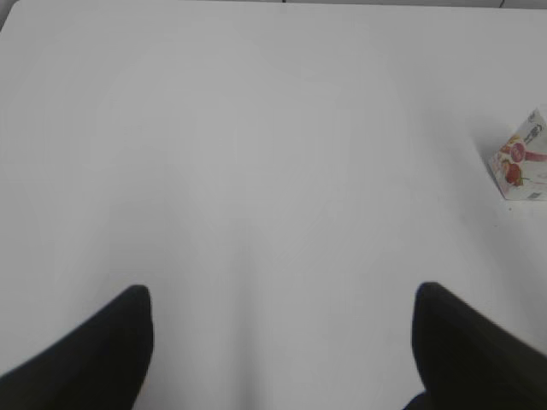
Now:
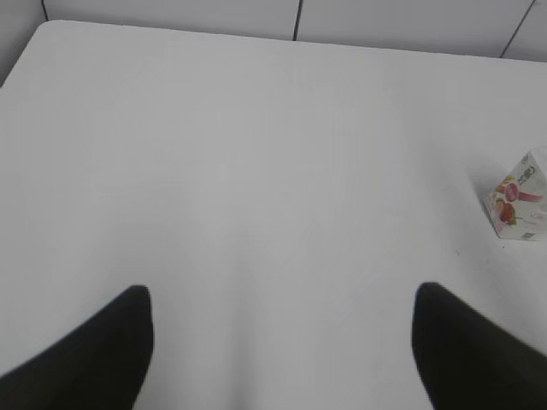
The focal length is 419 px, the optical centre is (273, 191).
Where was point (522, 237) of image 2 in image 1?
[529, 197]
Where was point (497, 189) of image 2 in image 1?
[502, 149]
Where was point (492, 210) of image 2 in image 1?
[498, 171]
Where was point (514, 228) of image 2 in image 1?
[521, 189]
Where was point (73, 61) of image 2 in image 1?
[52, 40]
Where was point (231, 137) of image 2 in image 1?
[224, 112]
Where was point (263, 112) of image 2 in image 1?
[256, 82]
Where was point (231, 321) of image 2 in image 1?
[236, 303]
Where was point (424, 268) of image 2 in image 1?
[430, 236]
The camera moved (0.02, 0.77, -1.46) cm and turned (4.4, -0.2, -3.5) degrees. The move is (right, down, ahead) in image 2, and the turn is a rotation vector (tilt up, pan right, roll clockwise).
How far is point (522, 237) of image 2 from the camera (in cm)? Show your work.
Same point in image 1: (529, 197)
Lens distortion: small
Without the rotation = (529, 197) rotated by (-4.4, 0.2, 3.5) degrees = (531, 245)
Shift in x = 531 - 522 = 9 px, too small to triangulate
Estimated depth ≈ 45.7 cm
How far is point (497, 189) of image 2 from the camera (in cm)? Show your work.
Same point in image 1: (502, 149)
Lens distortion: small
Without the rotation = (502, 149) rotated by (-4.4, 0.2, 3.5) degrees = (504, 195)
Shift in x = 504 - 497 = 7 px, too small to triangulate
Estimated depth ≈ 46.9 cm
